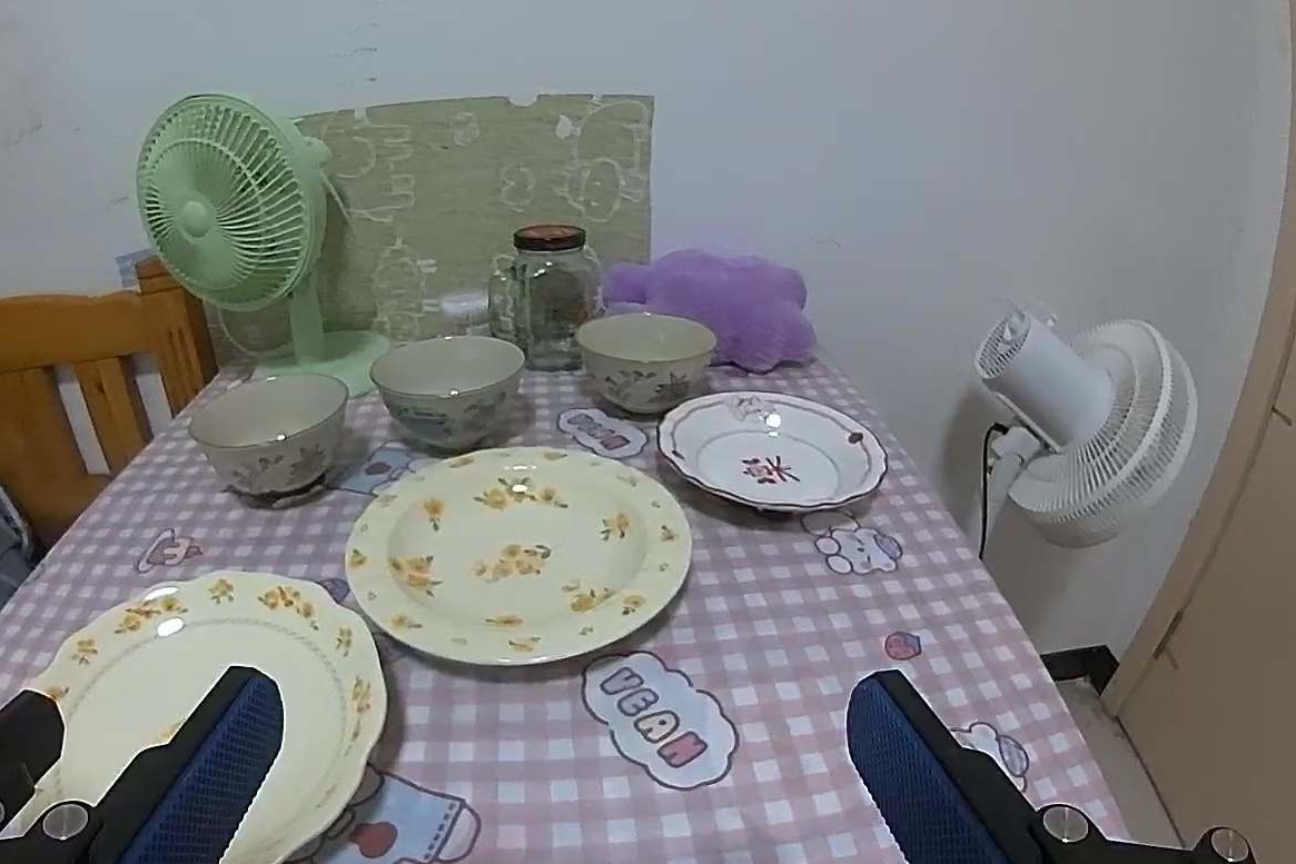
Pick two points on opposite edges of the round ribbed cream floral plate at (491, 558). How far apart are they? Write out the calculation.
Physical size ~ 19.9 cm
Edge pixels: (347, 557), (690, 557)
Apparent size = 690 - 347 = 343 px
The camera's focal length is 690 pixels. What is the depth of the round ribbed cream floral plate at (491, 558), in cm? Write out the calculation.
Distance from the camera = focal length * physical size / apparent size = 690 * 19.9 / 343 = 40.0 cm
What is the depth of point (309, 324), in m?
0.673
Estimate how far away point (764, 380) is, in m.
0.670
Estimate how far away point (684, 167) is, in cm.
68.3
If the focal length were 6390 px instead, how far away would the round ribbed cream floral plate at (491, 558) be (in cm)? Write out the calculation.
Distance from the camera = focal length * physical size / apparent size = 6390 * 19.9 / 343 = 370.7 cm
